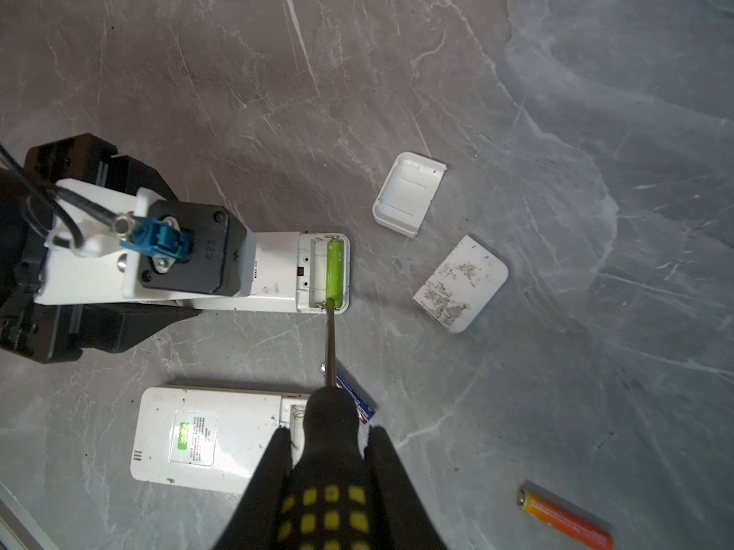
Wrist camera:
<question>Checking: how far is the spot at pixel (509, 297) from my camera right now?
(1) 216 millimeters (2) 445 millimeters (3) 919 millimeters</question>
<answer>(1)</answer>
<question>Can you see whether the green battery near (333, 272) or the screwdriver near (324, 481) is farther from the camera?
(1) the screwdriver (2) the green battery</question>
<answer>(2)</answer>
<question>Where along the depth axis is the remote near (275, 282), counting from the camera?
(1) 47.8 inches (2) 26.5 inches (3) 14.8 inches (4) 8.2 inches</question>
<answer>(4)</answer>
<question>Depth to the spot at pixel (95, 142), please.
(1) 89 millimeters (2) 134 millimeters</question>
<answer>(2)</answer>
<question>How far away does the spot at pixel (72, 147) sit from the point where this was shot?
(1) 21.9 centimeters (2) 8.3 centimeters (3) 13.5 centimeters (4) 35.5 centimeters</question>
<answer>(3)</answer>
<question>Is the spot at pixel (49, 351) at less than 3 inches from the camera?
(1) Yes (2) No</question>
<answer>(2)</answer>
